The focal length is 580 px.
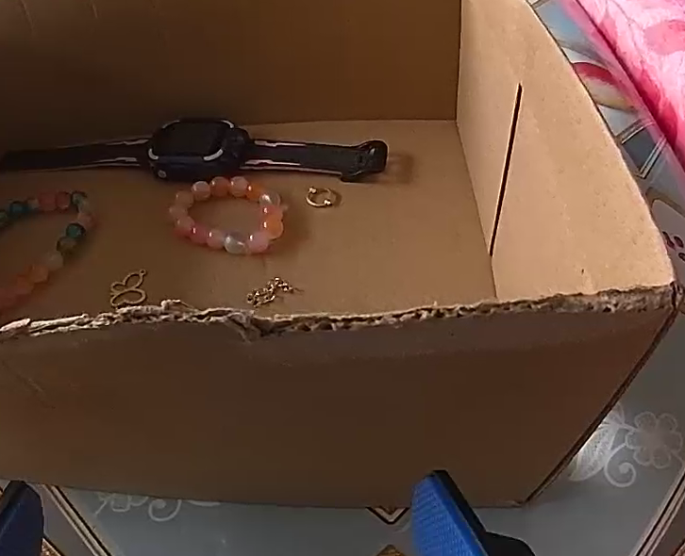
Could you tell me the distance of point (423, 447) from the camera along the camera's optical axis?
14.1 centimetres

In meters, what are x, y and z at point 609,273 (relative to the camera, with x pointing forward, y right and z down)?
(0.124, 0.062, -0.002)

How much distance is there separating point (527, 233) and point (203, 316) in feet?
0.431

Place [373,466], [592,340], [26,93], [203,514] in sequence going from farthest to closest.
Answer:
1. [26,93]
2. [203,514]
3. [373,466]
4. [592,340]

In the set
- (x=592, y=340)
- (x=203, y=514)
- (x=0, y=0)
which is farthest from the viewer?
(x=0, y=0)

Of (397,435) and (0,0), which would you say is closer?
(397,435)

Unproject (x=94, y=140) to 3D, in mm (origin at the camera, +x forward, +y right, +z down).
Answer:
(324, -147, -87)

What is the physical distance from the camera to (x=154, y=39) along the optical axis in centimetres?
27.7

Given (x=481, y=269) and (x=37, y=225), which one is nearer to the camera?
(x=481, y=269)

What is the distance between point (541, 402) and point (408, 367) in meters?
0.036

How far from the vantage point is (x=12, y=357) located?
0.353 ft

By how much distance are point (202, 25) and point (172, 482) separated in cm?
22.3

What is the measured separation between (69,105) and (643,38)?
1.344ft

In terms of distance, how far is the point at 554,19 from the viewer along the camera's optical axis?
0.399m

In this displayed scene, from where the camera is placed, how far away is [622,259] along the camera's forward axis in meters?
0.117

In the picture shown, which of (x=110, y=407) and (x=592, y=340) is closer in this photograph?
(x=592, y=340)

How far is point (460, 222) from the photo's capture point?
0.268 m

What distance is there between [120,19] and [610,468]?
30.2 centimetres

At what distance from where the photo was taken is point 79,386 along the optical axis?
0.117m

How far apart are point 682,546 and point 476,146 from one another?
0.639 ft

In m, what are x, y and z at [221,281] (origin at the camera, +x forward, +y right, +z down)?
(0.248, -0.052, 0.001)

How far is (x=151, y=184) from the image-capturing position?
11.54 inches

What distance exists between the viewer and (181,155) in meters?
0.285
